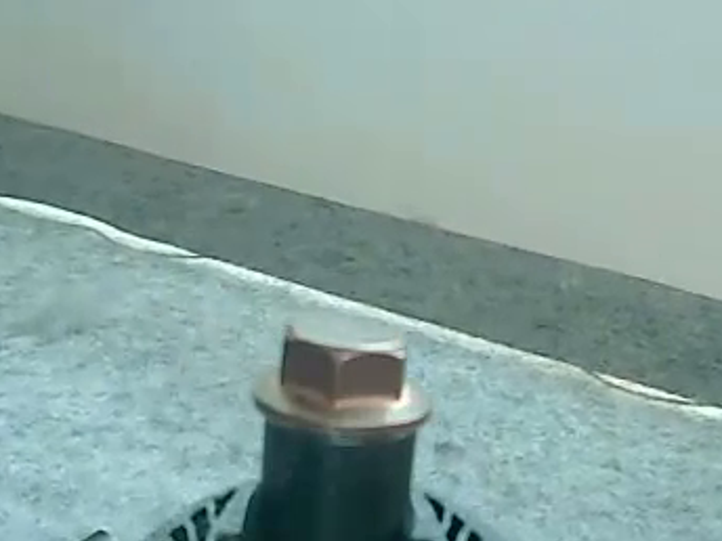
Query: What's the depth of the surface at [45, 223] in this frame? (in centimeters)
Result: about 48.3 centimeters
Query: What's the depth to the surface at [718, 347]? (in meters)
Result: about 0.420 meters
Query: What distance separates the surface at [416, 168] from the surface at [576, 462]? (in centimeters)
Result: about 21.5 centimeters
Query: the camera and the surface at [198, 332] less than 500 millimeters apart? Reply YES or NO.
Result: YES
